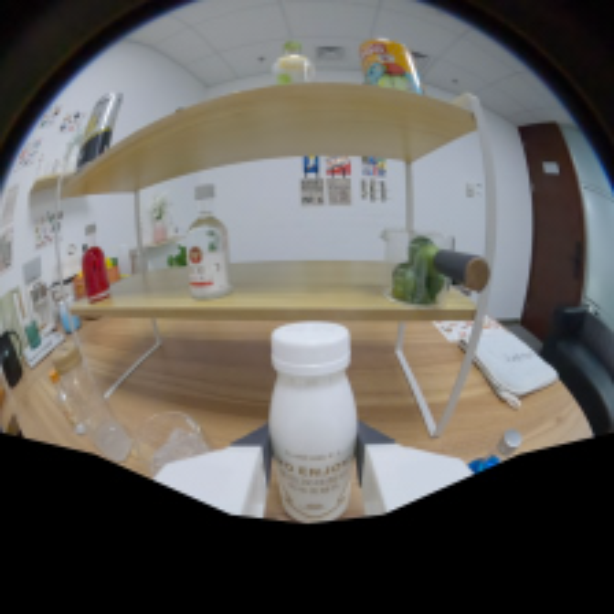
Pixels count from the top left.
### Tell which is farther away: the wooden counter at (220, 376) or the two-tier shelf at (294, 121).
the wooden counter

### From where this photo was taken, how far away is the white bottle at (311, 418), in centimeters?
9.2cm

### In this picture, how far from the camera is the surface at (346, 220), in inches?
73.4in

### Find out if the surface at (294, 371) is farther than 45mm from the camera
yes

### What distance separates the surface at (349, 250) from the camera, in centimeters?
195.6cm

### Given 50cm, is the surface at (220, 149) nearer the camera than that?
yes

